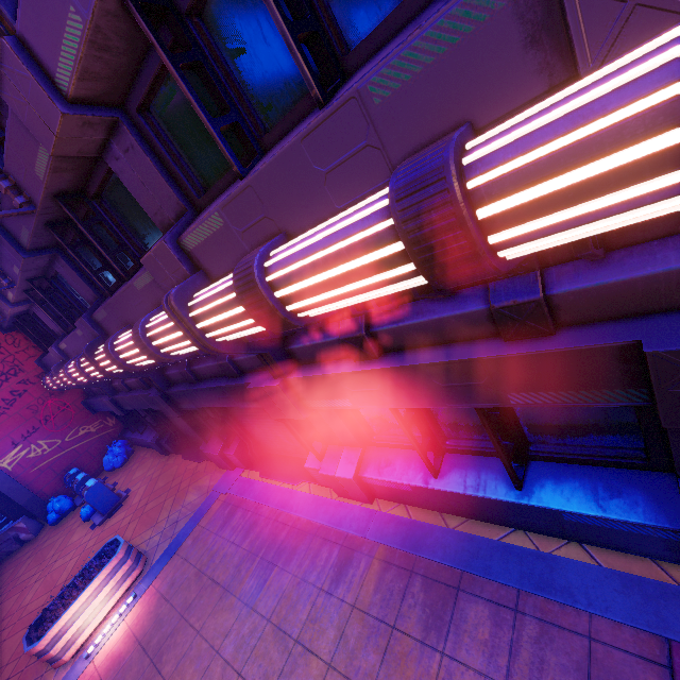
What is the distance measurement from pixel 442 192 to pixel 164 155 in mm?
3930

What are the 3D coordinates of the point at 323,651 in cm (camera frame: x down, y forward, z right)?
(427, 466, -23)

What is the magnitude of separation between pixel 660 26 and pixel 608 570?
190 inches

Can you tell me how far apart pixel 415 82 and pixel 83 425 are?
1870 centimetres

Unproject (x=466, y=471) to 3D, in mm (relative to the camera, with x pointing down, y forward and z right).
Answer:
(1878, 4867, 1818)

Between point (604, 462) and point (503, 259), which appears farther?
point (604, 462)

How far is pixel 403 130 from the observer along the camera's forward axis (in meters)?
2.26

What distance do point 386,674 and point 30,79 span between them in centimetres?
773

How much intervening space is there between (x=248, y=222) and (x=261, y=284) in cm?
87

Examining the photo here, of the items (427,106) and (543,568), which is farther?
(543,568)

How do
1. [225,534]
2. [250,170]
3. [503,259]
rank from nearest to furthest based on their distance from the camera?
[503,259] → [250,170] → [225,534]

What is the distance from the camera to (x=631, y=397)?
8.70ft

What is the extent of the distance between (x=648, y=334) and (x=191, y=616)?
8153 millimetres

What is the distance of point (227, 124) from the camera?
328cm

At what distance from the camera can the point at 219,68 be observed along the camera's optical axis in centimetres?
322

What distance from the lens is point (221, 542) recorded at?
24.7ft

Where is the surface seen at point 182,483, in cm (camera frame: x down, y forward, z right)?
(450, 1062, -493)

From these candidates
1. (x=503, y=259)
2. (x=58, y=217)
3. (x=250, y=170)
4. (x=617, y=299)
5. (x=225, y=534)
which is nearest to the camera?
(x=503, y=259)

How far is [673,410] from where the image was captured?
2.42 m

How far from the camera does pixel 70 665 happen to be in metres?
6.93

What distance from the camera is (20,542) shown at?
13469mm

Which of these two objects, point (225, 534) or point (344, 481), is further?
point (225, 534)

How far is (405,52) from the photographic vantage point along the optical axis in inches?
78.7
